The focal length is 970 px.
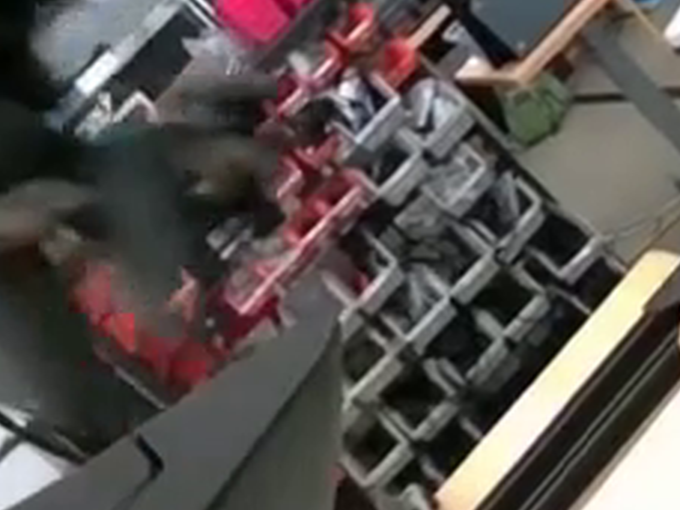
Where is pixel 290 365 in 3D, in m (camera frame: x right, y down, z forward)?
(-0.004, 0.010, 0.091)

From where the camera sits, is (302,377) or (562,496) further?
(562,496)

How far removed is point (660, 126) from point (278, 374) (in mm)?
2722

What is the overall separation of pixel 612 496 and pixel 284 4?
187.7 centimetres

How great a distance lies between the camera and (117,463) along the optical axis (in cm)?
7.2

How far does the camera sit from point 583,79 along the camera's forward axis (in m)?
4.500

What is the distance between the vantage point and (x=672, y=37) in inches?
81.40

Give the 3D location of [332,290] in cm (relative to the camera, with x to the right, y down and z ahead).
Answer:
(-1.2, 8.3, 233.9)

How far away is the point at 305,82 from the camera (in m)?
2.261

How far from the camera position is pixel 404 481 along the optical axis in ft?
7.854

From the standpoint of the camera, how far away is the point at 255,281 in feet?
7.692

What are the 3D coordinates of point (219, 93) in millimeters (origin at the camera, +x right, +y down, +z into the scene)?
(-40, -55, 329)

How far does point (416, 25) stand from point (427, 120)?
250 mm

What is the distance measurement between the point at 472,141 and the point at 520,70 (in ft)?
0.699

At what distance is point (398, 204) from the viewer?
2315 millimetres

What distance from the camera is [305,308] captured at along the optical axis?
2.343 m

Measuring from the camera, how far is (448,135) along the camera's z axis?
7.438 ft

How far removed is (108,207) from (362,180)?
1.986 metres

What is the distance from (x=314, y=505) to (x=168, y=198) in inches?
8.34
